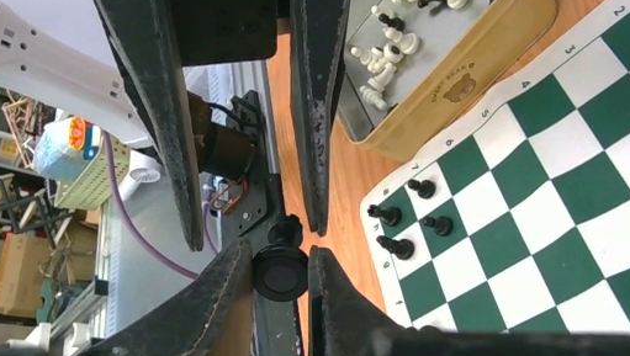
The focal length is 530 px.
Between the surface at (104,314) and the surface at (507,24), the more distant from the lens is the surface at (104,314).
The surface at (48,46) has a depth from the camera of 46.7 cm.
The distance between the lens and the surface at (323,62) is 15.7 cm.
Seen from the camera, the surface at (610,40) lies at a depth of 35.5 cm.
The estimated depth of the surface at (481,133) from the camera is 41.6 cm.
The range from the camera to the surface at (57,233) is 308.4 cm.
Between the surface at (481,133) and the surface at (507,24), the distance is 8.3 cm.
